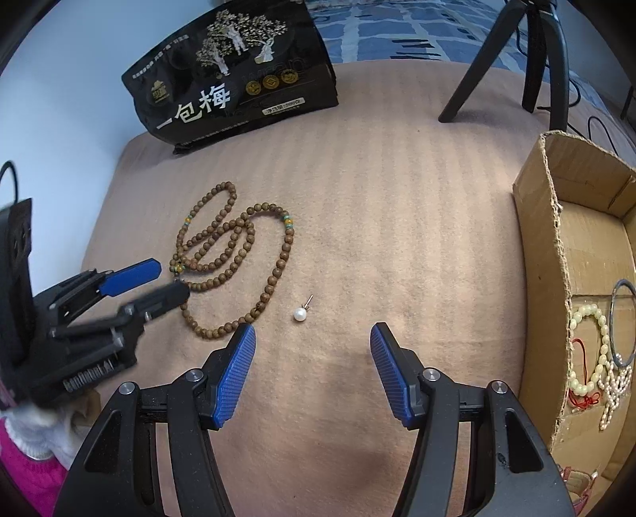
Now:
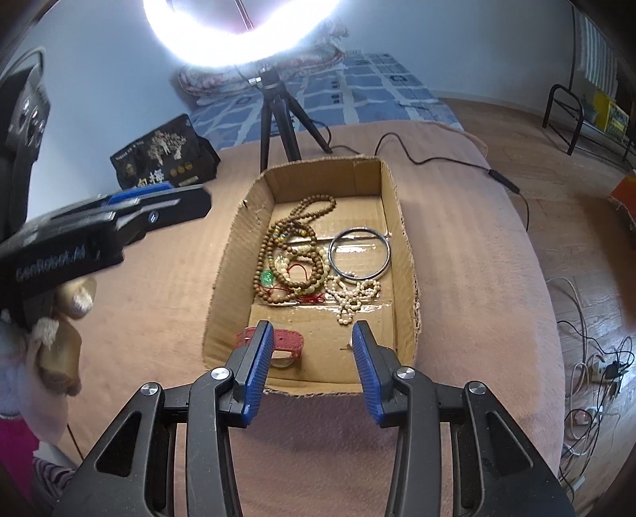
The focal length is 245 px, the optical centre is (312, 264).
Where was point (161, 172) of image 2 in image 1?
[225, 89]
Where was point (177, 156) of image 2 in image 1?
[263, 57]
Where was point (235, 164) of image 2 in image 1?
[378, 88]
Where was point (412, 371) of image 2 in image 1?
on the gripper
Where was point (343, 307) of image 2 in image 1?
[608, 408]
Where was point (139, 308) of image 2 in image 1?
hidden
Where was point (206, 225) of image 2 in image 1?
[363, 205]
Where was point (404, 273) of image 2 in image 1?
out of view
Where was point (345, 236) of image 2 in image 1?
[615, 290]
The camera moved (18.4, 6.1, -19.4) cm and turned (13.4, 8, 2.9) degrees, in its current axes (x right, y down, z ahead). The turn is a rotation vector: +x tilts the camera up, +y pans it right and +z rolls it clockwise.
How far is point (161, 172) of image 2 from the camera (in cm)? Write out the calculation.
Match in image 1: (225, 89)
Lens distortion: too large to triangulate
Estimated depth ≈ 41.1 cm
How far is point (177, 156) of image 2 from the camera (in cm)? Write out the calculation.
Match in image 1: (263, 57)
Lens distortion: too large to triangulate
Estimated depth ≈ 39.4 cm
